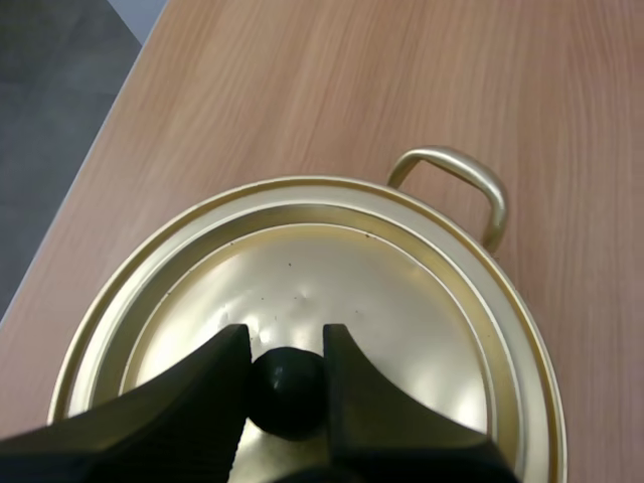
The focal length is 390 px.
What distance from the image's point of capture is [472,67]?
27.3 centimetres

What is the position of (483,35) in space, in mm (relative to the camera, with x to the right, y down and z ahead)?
(112, -149, 281)

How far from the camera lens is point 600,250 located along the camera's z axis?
0.219m

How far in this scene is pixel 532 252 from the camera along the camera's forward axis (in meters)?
0.224

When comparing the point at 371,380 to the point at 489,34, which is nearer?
the point at 371,380

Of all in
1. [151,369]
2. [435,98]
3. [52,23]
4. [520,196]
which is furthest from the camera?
[52,23]

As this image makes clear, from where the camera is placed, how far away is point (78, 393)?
0.143 metres

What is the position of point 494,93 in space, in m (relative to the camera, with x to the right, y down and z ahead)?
(0.112, -0.100, 0.264)

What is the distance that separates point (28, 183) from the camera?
1273 millimetres

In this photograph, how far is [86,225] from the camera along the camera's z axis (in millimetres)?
273

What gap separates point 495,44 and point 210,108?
0.212 m

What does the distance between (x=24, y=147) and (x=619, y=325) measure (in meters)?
1.684

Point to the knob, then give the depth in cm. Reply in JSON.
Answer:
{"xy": [287, 390], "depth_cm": 11.4}

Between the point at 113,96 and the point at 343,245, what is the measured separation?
1486mm

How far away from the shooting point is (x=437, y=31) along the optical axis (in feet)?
0.946

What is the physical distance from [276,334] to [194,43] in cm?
27.3

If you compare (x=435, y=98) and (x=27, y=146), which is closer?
(x=435, y=98)

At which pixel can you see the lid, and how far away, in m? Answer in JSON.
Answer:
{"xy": [332, 292], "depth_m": 0.158}

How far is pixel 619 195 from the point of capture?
228 mm
